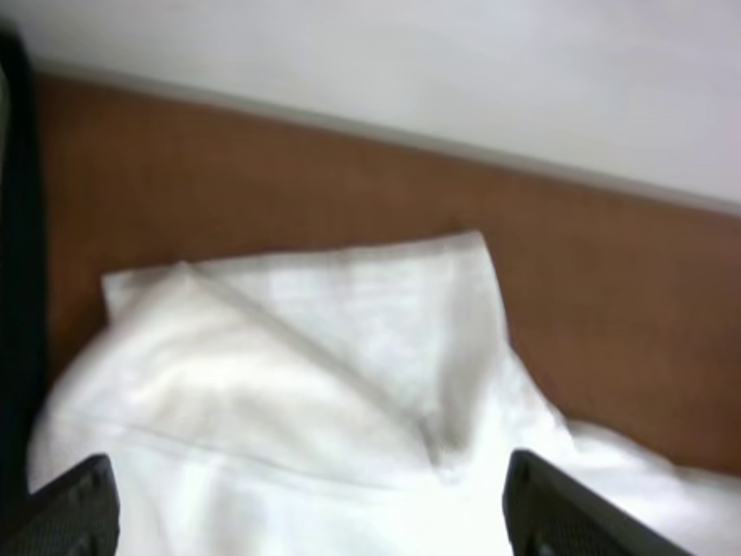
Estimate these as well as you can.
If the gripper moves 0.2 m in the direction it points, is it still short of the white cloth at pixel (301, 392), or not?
No
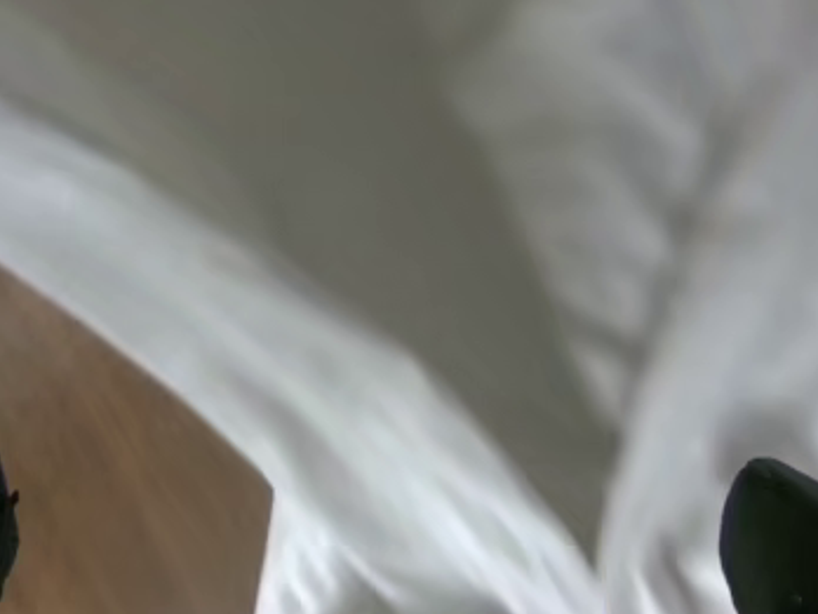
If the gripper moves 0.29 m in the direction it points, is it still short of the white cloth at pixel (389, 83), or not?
No
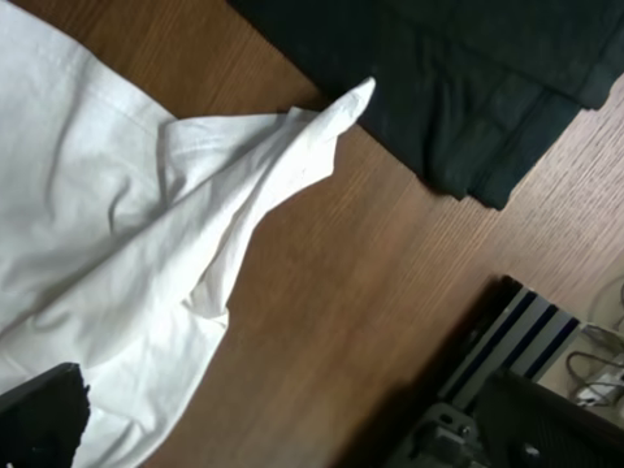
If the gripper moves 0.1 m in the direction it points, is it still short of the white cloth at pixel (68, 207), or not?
Yes
